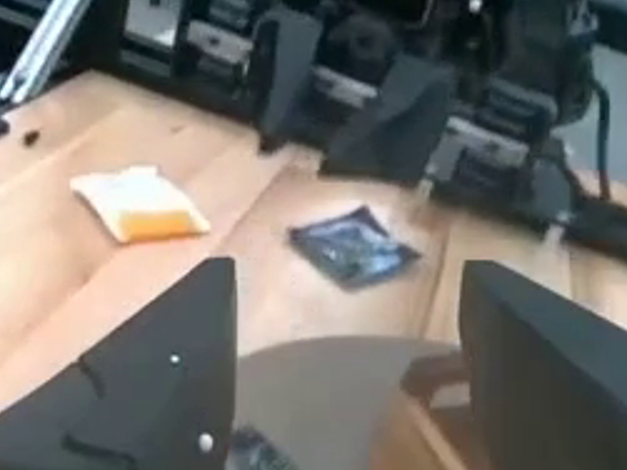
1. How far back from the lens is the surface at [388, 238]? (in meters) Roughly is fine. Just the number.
0.57
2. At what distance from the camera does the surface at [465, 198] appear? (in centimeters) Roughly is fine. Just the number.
67
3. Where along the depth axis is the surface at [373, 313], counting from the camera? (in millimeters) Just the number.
494
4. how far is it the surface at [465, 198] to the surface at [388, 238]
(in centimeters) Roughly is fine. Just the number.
13
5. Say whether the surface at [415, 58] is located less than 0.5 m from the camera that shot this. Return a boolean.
True
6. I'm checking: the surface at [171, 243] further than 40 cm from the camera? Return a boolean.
True
